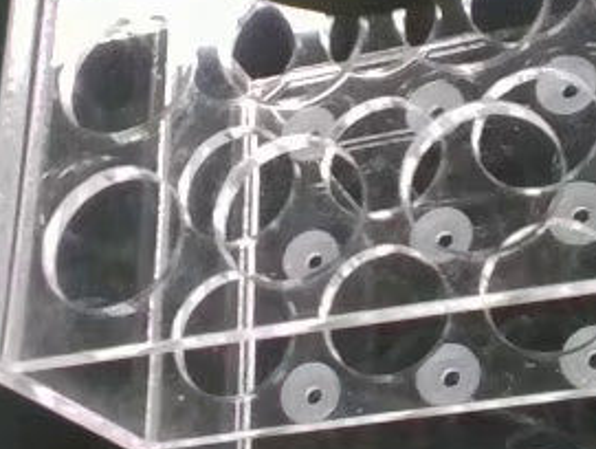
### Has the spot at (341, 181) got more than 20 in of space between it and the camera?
No.

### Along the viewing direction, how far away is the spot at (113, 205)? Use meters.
0.262 m.

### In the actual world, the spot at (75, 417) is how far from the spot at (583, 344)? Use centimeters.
8.1 cm.

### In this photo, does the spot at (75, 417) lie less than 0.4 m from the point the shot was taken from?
Yes.

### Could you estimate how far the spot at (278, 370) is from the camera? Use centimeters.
23.1 cm.

